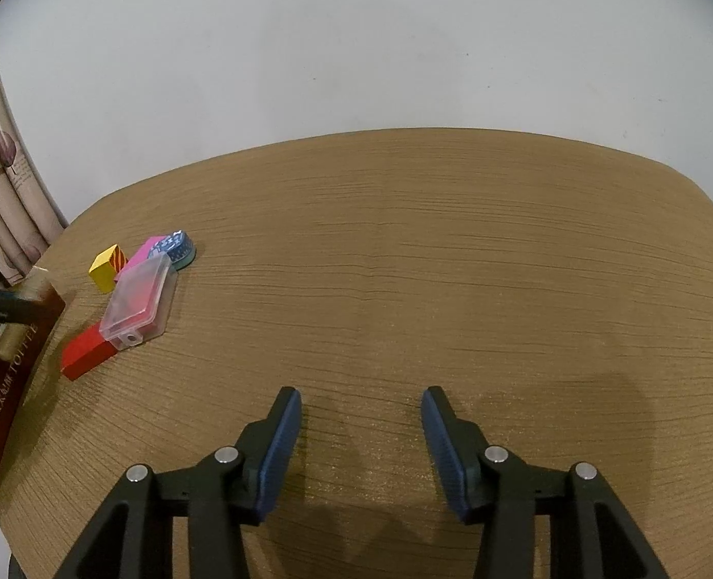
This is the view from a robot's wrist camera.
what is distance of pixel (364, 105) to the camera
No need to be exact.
From the lens, pixel (364, 105) is about 41 cm away.
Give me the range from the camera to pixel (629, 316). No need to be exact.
Pixel (629, 316) lies at roughly 13 cm from the camera.
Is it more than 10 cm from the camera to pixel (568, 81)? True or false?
True
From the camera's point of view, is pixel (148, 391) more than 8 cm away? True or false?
True
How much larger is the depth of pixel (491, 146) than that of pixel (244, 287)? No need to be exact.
Pixel (491, 146) is more remote from the camera than pixel (244, 287) by 11 cm.
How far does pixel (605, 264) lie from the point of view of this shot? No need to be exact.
The camera sees pixel (605, 264) at a depth of 15 cm.
